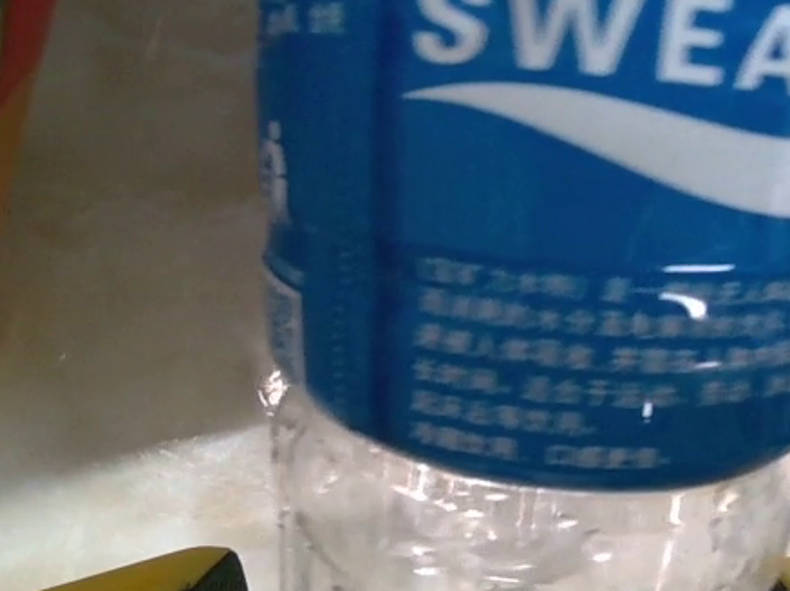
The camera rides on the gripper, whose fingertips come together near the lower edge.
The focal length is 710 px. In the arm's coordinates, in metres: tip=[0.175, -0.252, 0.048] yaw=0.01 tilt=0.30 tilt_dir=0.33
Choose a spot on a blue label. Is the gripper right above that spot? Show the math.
Blue label: at (583, 127)
Where the gripper would land: (498, 587)
Error right in the image ≈ 0.000 m
Error up in the image ≈ 0.060 m
Image right, in the arm's axes = (cos(yaw), sin(yaw)) = (cos(0.01), sin(0.01)) = (1.000, 0.010)
Image up, in the arm's axes = (-sin(yaw), cos(yaw)) = (-0.010, 1.000)
Move = error right * image right + error up * image up = 0.000 * (1.000, 0.010) + 0.060 * (-0.010, 1.000) = (-0.001, 0.060) m
Goal = tip + move = (0.175, -0.252) + (-0.001, 0.060) = (0.174, -0.192) m
Length of the move = sqrt((-0.001)^2 + 0.060^2) = 0.060 m
Lined up (within 0.02 m)? 0.060 >= 0.02, so no
